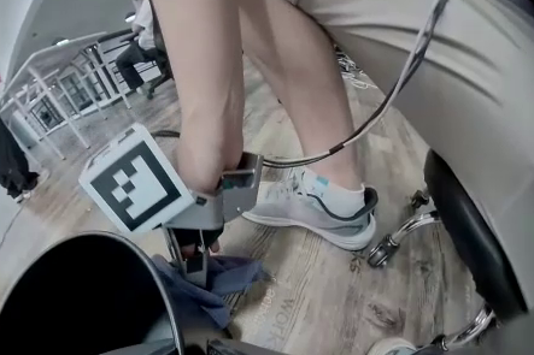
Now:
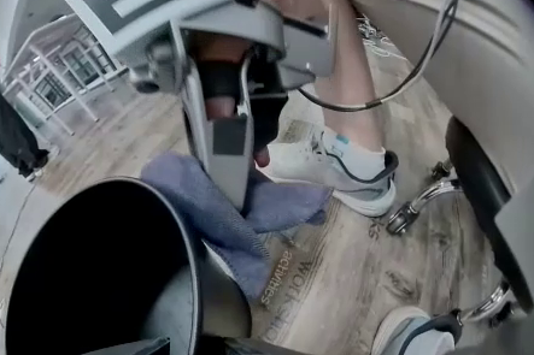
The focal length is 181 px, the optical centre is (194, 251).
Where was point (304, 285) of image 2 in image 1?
[287, 323]
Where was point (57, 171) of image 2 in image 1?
[45, 195]
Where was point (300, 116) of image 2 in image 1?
[283, 150]
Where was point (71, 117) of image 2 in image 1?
[63, 141]
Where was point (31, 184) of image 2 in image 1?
[19, 206]
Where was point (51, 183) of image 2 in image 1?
[38, 206]
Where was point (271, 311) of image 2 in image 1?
hidden
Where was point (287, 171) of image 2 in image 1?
[269, 209]
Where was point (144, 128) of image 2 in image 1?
hidden
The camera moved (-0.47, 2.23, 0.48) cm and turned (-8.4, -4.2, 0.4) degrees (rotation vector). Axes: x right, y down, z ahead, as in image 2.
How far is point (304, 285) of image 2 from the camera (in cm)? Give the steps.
In image 1: (287, 323)
Lens distortion: too large to triangulate
Depth ~ 28.0 cm
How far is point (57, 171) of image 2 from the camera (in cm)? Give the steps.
In image 1: (45, 195)
Lens distortion: too large to triangulate
Depth ~ 97.0 cm
